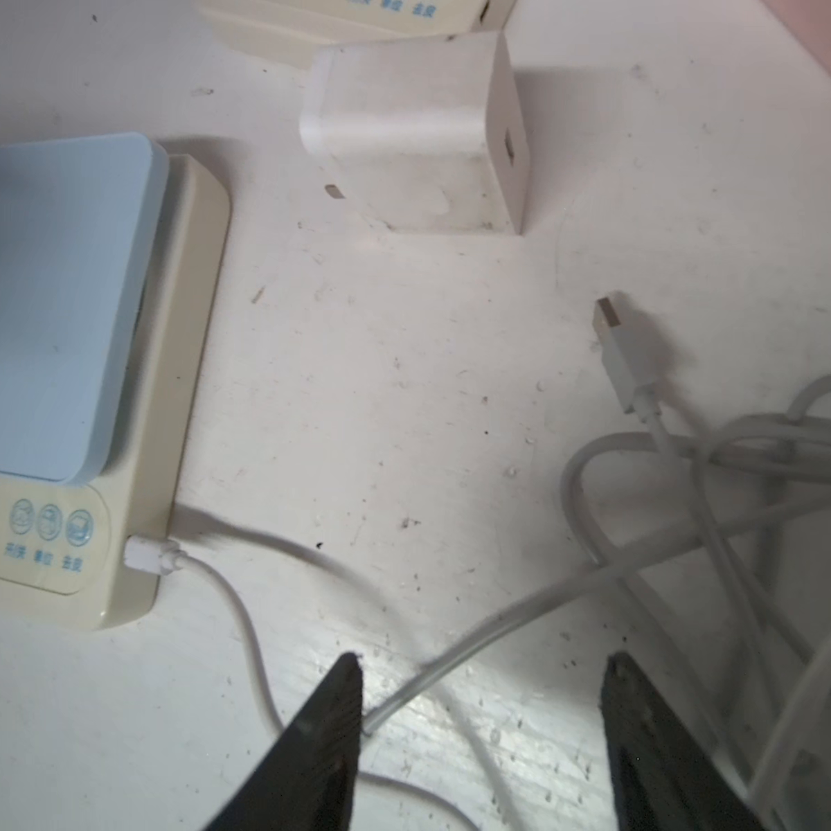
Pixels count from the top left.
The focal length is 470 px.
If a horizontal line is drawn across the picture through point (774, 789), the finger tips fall above it.
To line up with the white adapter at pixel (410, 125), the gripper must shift left.
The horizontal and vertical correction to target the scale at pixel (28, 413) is 163mm to the left and 13mm up.
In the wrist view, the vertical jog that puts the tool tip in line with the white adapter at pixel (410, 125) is 96mm up.
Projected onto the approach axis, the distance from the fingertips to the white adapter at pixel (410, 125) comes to 80mm.
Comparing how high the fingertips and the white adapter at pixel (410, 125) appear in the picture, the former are lower.
